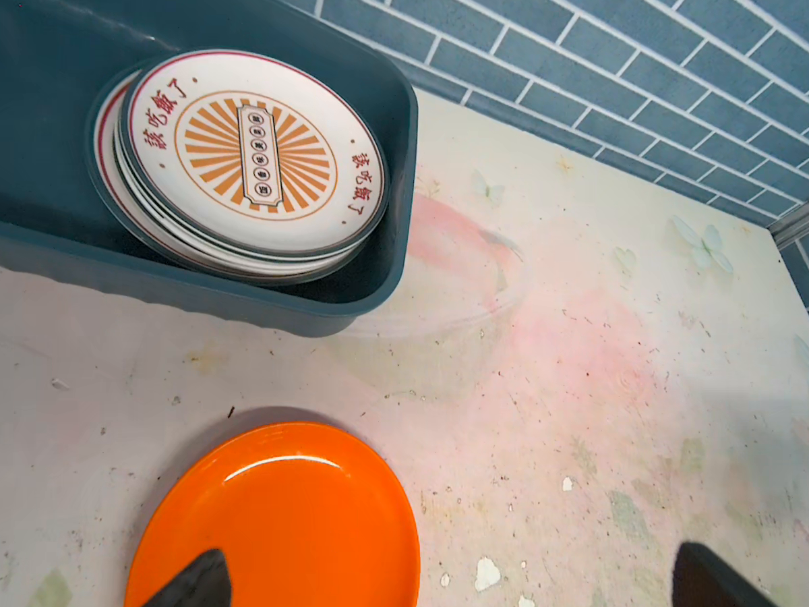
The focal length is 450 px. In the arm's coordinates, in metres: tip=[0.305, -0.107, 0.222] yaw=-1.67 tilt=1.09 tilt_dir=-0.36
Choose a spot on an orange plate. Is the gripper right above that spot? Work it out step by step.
Orange plate: at (294, 497)
Spot straight below the gripper: (272, 596)
Error right in the image ≈ 0.002 m
Error up in the image ≈ 0.046 m
Image right, in the arm's axes = (cos(yaw), sin(yaw)) = (cos(-1.67), sin(-1.67)) = (-0.099, -0.995)
Image up, in the arm's axes = (-sin(yaw), cos(yaw)) = (0.995, -0.099)
Move = error right · image right + error up · image up = 0.002 · (-0.099, -0.995) + 0.046 · (0.995, -0.099) = (0.046, -0.007) m
New position = tip + move = (0.305, -0.107) + (0.046, -0.007) = (0.351, -0.114) m
Distance to move = √(0.046² + (-0.007)²) = 0.047 m
Lined up (within 0.02 m)? 0.047 ≥ 0.02, so no
